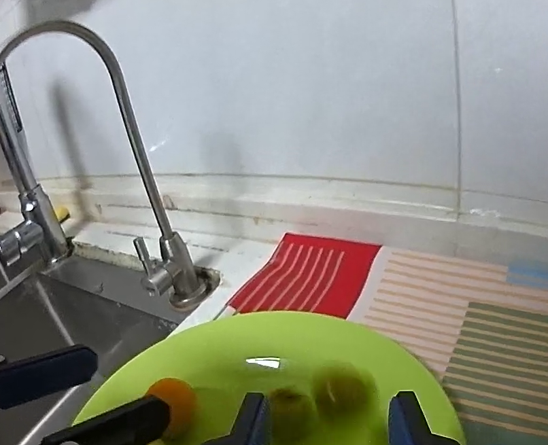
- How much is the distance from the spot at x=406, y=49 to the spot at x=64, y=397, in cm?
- About 37.4 centimeters, straight-line.
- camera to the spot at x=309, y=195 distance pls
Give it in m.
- Maybe 0.366 meters.
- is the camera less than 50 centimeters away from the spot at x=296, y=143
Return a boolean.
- True
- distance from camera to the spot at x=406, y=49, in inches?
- Its depth is about 10.4 inches.
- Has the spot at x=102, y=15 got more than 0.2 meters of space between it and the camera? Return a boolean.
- True
